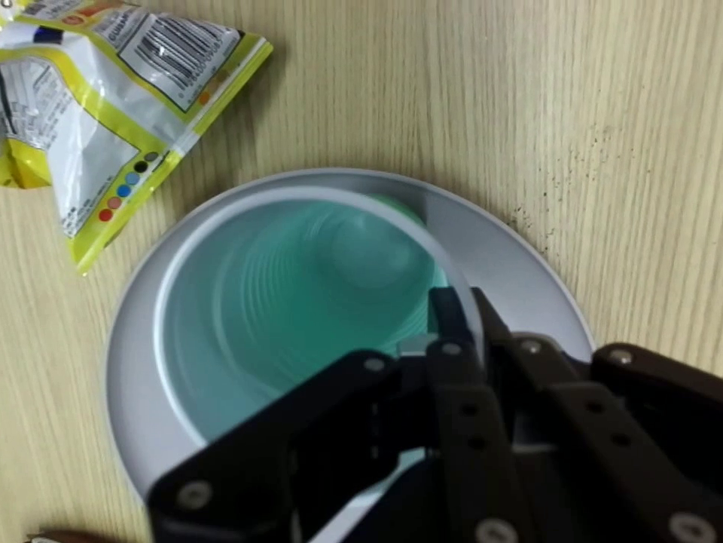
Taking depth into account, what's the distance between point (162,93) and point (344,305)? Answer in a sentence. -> The segment joining point (162,93) and point (344,305) has a length of 12 centimetres.
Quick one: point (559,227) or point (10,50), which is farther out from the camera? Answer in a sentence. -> Between point (10,50) and point (559,227), the greater distance from the camera belongs to point (559,227).
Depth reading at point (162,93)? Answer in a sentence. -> The range from the camera to point (162,93) is 23 centimetres.
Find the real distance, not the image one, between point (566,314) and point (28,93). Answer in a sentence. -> The real-world distance between point (566,314) and point (28,93) is approximately 26 centimetres.
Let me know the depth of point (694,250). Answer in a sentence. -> Measured from the camera, point (694,250) is 26 centimetres away.
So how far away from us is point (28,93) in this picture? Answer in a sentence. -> Measured from the camera, point (28,93) is 23 centimetres away.
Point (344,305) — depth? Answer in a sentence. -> The estimated depth of point (344,305) from the camera is 26 centimetres.
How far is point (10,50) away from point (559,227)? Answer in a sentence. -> Between point (10,50) and point (559,227), the distance is 25 centimetres.
